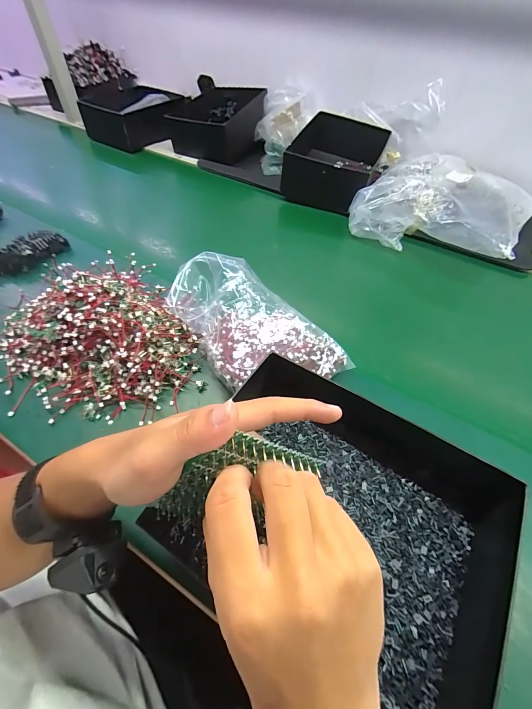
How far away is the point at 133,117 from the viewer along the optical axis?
0.835 meters

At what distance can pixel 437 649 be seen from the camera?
9.00 inches

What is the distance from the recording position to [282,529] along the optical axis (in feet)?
0.433

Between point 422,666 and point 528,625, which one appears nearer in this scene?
point 422,666

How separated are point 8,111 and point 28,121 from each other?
0.120 meters

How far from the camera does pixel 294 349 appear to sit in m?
0.374

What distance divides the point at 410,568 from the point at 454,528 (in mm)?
56

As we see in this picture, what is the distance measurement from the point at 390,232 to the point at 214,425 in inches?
24.26

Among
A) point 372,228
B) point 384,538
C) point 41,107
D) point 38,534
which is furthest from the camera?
point 41,107

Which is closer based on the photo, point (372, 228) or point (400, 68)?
point (372, 228)

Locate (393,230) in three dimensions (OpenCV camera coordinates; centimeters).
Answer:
(25.0, -24.5, 63.1)

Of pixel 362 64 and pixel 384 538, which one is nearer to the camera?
pixel 384 538

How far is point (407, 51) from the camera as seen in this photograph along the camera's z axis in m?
0.810

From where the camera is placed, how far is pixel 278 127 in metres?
0.810

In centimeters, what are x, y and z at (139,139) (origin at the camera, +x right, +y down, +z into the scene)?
(-35.2, -60.0, 89.5)

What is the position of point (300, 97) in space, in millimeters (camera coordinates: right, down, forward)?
(88, -654, 816)

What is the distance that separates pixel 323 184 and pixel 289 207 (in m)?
0.100

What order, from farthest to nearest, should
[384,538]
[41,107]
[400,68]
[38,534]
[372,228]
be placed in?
[41,107] > [400,68] > [372,228] > [384,538] > [38,534]

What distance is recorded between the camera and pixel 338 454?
304mm

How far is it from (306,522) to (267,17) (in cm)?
117.3

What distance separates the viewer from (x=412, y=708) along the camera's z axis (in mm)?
214

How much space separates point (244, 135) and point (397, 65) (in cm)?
44.3

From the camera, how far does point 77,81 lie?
3.292ft
